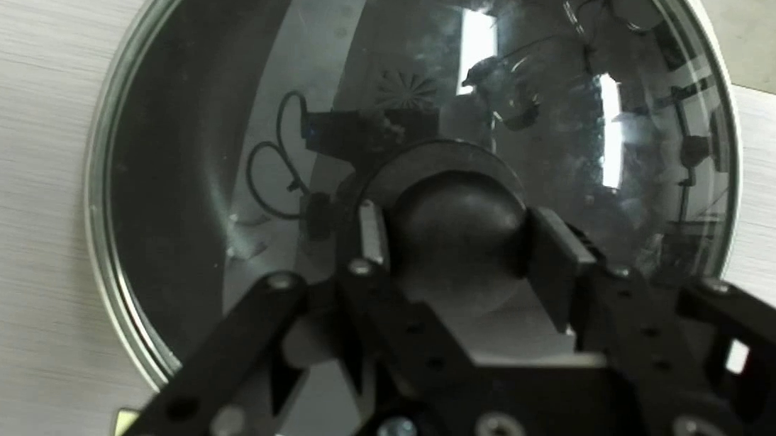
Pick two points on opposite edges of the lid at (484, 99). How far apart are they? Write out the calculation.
Real size ≈ 25.3 cm
Opposite edges: (89, 176), (718, 54)
Size in pixels = √((718 - 89)² + (176 - 54)²) = 641 px
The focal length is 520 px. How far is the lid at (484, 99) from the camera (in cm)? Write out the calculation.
Distance from the camera = focal length × real size / size in pixels = 520 × 25.3 / 641 = 20.5 cm
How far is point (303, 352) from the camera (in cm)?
11.5
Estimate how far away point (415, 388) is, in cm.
8.4
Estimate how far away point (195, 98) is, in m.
0.206
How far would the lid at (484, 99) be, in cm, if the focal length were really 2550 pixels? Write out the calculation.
Distance from the camera = focal length × real size / size in pixels = 2550 × 25.3 / 641 = 100.6 cm
